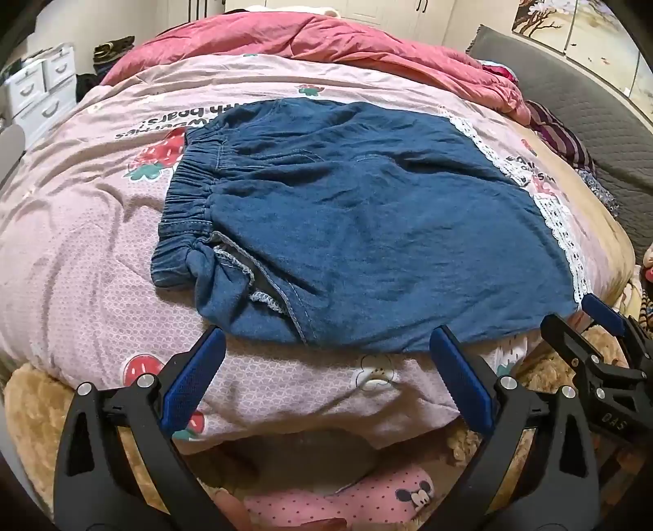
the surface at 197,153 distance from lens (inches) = 7
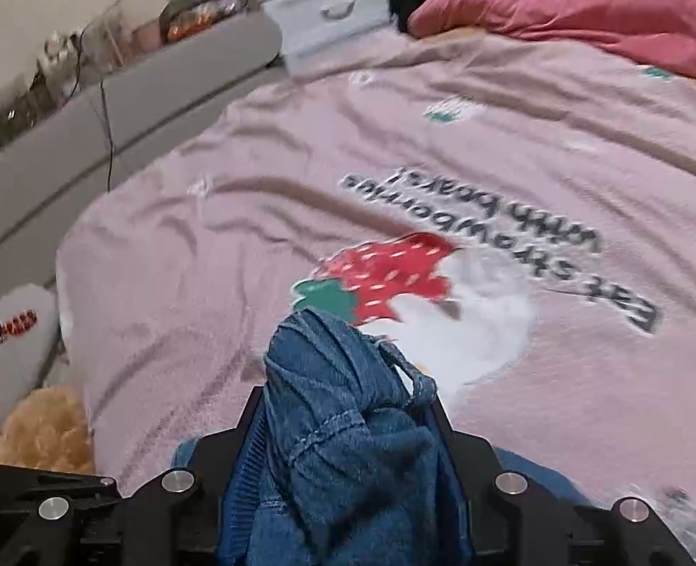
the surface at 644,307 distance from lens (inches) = 8
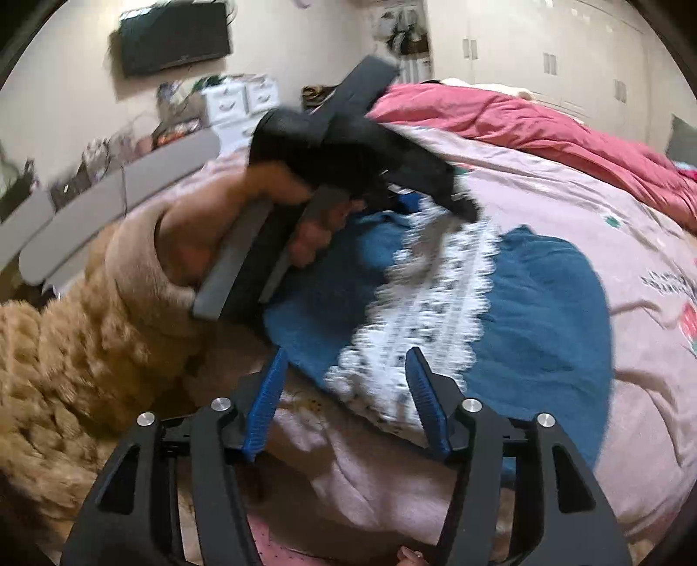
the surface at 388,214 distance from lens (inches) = 9
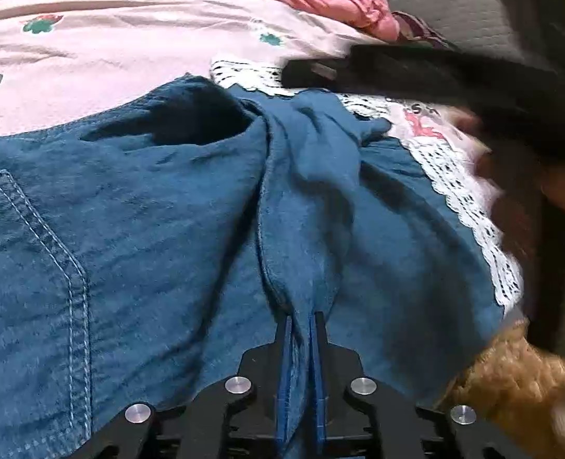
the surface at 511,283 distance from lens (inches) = 9
